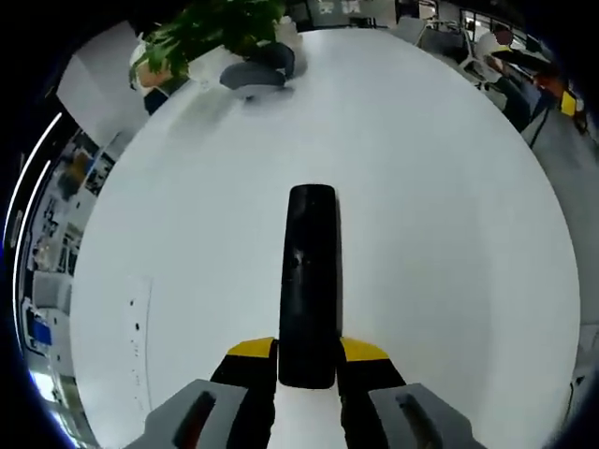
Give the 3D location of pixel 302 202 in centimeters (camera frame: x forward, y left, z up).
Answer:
(15.7, 0.5, 3.0)

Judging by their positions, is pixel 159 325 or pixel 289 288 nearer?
pixel 289 288

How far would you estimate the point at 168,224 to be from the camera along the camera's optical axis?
8.05 inches

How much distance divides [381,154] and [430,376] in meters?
0.20

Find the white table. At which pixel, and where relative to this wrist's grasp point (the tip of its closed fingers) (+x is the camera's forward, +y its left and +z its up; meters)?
(441, 215), offset (0.020, -0.118, 0.071)

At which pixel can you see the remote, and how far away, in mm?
(311,281), 131 mm

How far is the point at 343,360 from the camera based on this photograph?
81 mm

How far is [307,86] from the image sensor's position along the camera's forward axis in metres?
0.27

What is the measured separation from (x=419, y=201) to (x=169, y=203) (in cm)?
29.7

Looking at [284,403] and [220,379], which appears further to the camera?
[284,403]

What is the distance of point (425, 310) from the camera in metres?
0.12

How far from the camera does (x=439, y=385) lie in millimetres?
94

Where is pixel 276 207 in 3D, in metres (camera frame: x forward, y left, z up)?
(0.178, 0.030, 0.030)

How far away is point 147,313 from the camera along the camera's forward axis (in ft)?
0.54

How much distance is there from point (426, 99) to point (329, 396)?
0.39 m

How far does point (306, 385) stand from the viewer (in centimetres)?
10.2

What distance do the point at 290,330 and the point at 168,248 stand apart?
0.18 m

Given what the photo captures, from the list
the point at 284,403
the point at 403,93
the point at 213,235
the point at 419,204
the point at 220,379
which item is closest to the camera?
the point at 220,379

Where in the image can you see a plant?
(220, 28)

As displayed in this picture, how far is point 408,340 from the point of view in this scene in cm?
11.5
